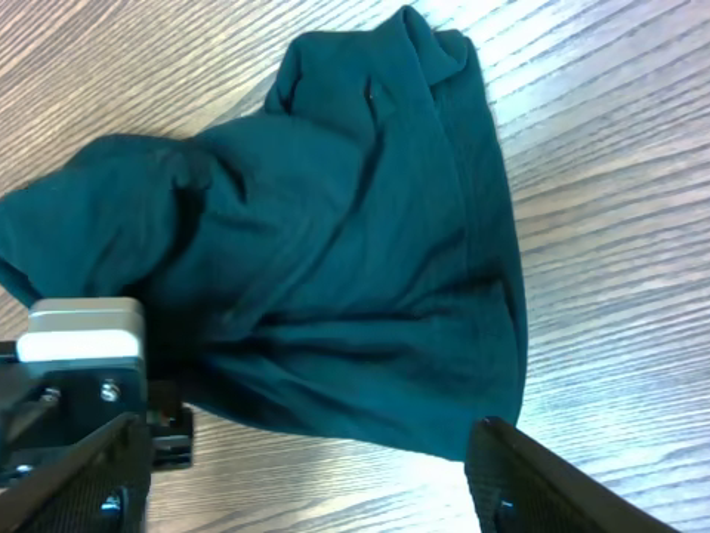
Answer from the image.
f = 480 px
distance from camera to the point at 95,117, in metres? 0.314m
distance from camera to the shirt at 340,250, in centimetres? 28.5cm
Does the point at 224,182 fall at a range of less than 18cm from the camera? No
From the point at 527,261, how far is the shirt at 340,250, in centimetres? 10.4cm
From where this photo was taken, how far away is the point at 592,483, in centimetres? 6.9cm
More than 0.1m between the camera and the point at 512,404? Yes
